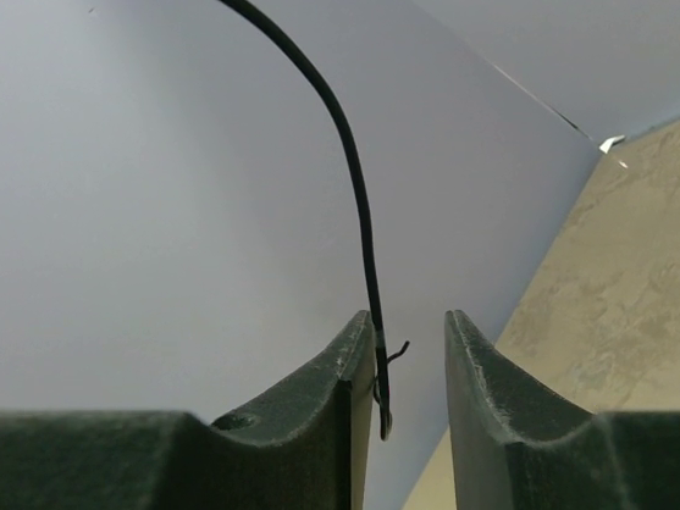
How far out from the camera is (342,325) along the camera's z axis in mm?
732

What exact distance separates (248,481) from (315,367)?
57mm

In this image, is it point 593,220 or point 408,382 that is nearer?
point 593,220

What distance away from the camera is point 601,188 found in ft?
2.228

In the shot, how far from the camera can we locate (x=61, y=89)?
71.7 cm

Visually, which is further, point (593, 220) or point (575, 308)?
point (593, 220)

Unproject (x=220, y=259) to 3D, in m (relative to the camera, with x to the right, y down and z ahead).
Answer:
(-0.153, 0.006, 0.725)

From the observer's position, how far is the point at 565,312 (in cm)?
57.0

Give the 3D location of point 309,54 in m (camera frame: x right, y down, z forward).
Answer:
(-0.039, -0.275, 0.744)

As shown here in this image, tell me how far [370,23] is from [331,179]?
0.240 m

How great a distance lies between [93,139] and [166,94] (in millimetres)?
107

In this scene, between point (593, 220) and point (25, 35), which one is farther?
point (25, 35)

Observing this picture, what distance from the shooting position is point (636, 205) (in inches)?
22.16

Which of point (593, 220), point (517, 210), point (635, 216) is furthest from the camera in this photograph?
point (517, 210)

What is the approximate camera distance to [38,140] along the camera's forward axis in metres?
0.709

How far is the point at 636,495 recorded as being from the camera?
2.8cm

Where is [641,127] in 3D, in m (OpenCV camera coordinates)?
(0.428, -0.182, 0.701)

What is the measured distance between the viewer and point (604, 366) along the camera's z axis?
448 mm

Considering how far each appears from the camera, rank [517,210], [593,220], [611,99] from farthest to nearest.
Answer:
[517,210] → [611,99] → [593,220]

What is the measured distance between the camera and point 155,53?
73.7 cm

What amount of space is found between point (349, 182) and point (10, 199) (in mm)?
414

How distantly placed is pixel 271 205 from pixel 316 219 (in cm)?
6.3

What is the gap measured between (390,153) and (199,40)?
0.294 m
